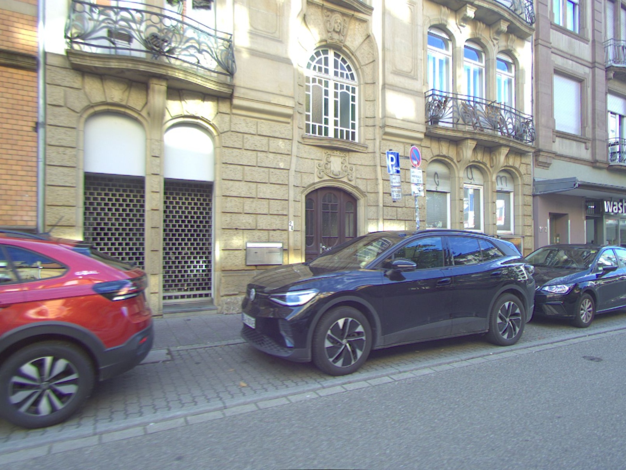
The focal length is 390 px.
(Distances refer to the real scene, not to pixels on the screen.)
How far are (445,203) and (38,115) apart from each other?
9.43 metres

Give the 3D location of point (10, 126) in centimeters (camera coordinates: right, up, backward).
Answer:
(-475, 163, -623)

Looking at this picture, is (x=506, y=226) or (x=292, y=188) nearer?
(x=292, y=188)

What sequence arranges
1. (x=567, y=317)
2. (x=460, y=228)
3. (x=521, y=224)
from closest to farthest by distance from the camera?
(x=567, y=317) < (x=460, y=228) < (x=521, y=224)

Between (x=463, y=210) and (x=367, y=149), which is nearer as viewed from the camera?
(x=367, y=149)

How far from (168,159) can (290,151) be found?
2486mm

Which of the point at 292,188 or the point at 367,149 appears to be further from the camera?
the point at 367,149

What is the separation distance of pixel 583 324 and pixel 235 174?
7.01 meters

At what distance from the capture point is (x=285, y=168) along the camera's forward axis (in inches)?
326

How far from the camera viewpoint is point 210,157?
7766 millimetres

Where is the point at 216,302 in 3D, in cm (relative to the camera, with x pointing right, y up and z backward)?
(-188, -126, -757)

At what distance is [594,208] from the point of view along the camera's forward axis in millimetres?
13984

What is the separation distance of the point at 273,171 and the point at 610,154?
1457 cm

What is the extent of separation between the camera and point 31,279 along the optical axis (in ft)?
10.4

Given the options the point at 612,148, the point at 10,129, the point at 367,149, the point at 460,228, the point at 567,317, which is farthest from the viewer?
the point at 612,148

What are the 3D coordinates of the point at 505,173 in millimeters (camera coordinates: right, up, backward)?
(6155, 1900, -12117)

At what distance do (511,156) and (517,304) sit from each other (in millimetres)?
7641

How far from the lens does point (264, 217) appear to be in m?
8.05

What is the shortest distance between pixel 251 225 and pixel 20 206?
12.4 ft

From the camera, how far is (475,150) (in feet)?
36.4

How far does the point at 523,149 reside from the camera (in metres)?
11.9

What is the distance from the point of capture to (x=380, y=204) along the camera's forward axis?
9388 mm

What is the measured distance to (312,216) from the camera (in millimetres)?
8993
